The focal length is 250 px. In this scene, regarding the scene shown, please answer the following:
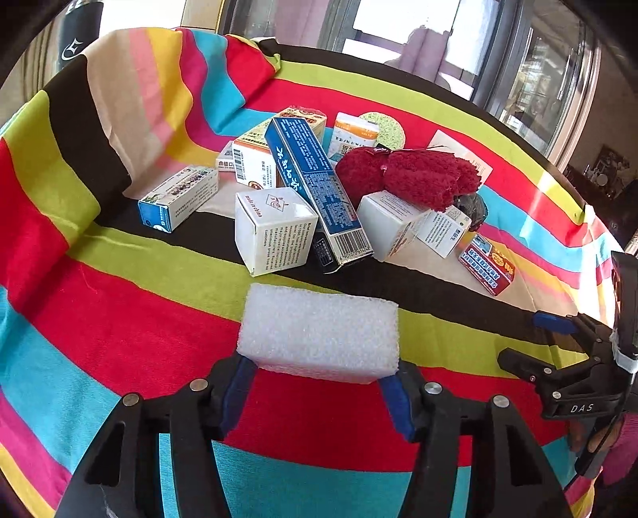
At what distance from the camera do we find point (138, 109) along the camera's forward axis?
143 millimetres

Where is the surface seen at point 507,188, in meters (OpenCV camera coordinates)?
(0.318, -0.141, 0.299)

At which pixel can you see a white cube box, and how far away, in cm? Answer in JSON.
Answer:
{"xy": [272, 231], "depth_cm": 13.3}

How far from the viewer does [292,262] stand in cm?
16.2

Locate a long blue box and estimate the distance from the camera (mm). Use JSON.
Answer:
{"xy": [315, 187], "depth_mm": 157}

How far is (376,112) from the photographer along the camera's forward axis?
0.940ft

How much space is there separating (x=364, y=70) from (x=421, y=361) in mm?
381

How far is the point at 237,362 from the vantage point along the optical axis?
90 mm

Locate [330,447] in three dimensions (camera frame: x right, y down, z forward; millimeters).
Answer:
(7, 83, 96)

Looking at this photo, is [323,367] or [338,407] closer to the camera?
[323,367]

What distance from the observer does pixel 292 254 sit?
6.13 inches

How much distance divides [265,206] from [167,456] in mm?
145

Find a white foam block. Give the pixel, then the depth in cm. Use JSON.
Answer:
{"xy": [319, 330], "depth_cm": 9.3}

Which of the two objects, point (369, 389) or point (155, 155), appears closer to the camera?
point (369, 389)

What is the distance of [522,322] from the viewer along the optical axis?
0.184m

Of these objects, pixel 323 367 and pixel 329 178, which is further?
pixel 329 178

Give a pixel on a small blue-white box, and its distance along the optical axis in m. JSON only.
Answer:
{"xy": [179, 197], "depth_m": 0.156}

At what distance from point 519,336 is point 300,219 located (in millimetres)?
226

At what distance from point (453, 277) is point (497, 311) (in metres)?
0.058

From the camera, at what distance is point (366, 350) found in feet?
0.295

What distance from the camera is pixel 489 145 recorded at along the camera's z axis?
278 millimetres
